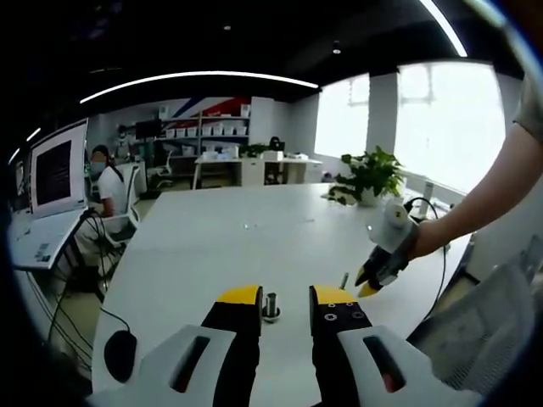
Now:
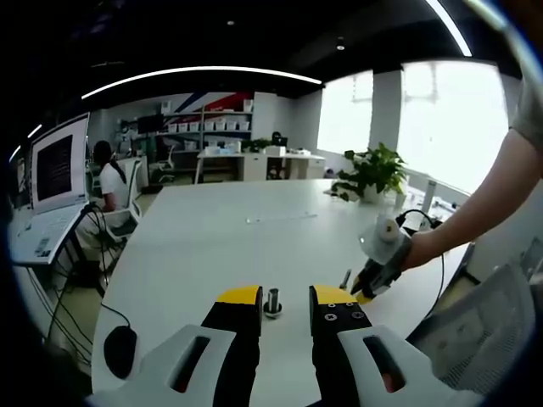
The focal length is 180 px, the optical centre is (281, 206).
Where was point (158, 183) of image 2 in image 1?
[156, 188]
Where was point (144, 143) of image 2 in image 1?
[142, 148]
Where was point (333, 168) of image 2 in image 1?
[330, 172]
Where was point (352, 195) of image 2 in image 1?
[349, 199]
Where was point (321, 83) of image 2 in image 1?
[318, 87]
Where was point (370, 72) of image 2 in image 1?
[366, 75]
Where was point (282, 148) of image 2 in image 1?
[280, 153]
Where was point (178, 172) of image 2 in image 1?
[176, 177]
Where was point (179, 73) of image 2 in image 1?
[176, 78]
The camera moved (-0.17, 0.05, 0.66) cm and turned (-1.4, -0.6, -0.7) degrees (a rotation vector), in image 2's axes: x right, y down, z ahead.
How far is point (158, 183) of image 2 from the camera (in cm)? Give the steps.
In image 1: (156, 188)
Lens distortion: too large to triangulate
Depth by eye ~ 340.5 cm
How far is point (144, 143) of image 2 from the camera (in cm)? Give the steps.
In image 1: (142, 148)
Lens distortion: too large to triangulate
Depth by eye ~ 285.9 cm
